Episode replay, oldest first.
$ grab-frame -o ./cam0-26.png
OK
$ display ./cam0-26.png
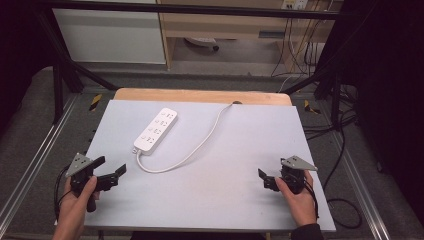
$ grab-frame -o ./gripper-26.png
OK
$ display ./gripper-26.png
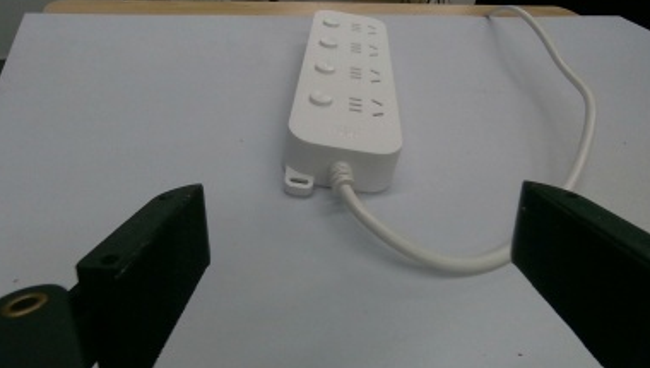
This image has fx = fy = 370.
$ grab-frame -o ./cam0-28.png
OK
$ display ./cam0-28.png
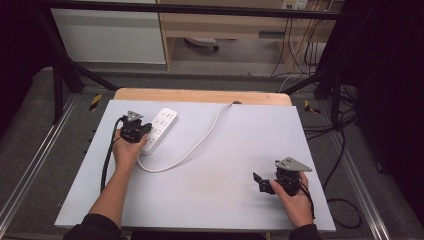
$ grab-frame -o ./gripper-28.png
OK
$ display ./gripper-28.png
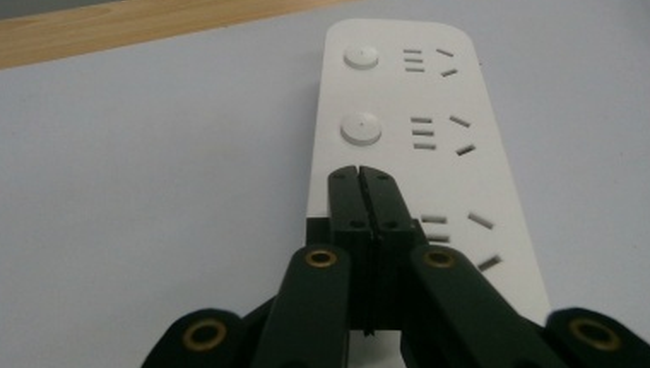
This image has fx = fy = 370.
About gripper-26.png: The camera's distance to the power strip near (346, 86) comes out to 25.0 cm.
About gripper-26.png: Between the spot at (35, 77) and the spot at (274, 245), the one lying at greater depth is the spot at (35, 77).
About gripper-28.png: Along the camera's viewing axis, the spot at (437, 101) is 14.3 cm out.
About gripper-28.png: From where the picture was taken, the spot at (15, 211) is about 14.7 cm away.
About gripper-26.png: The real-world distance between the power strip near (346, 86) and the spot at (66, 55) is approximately 22.1 cm.
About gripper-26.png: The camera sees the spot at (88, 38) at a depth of 30.5 cm.
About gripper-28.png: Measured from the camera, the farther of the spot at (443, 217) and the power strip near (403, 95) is the power strip near (403, 95).
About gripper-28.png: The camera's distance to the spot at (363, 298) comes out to 8.0 cm.
